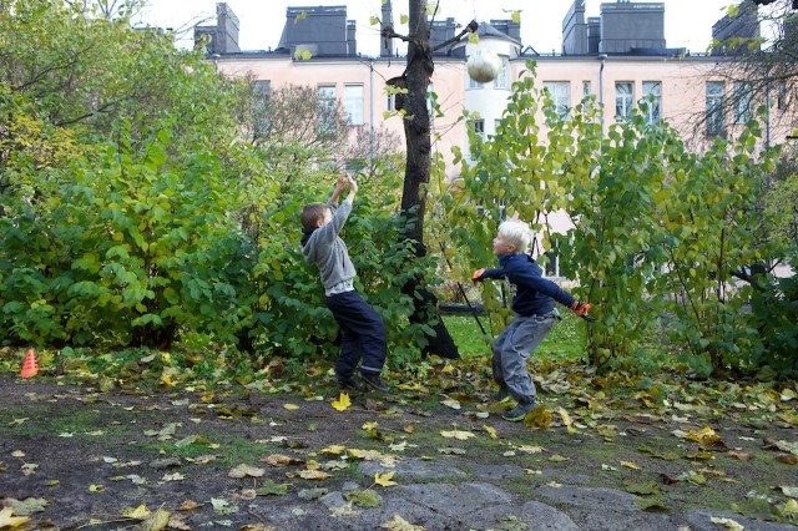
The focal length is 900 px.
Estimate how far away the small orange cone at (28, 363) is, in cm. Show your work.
Edges: (32, 347), (25, 378)
Actual span: about 25.1 cm
Span in the image = sqrt((32 - 25)^2 + (378 - 347)^2) = 32 px
Depth = focal length * actual span / span in the image = 900 * 25.1 / 32 = 705.9 cm
